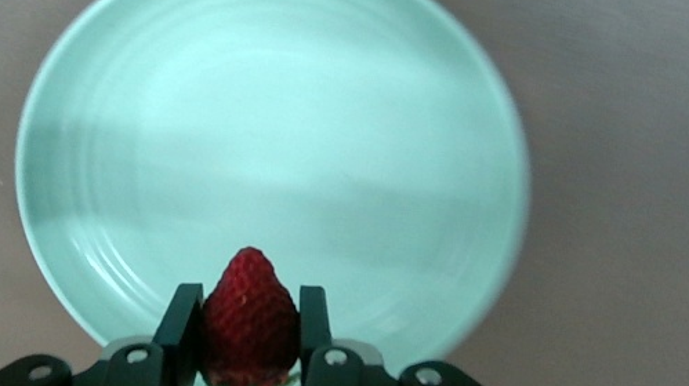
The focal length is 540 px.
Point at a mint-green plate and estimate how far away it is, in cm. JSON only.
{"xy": [276, 99], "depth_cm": 21.7}
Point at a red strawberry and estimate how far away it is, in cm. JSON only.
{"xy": [249, 313], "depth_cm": 14.2}
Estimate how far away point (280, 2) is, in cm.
20.2
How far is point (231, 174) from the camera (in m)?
0.23
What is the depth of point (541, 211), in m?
0.23
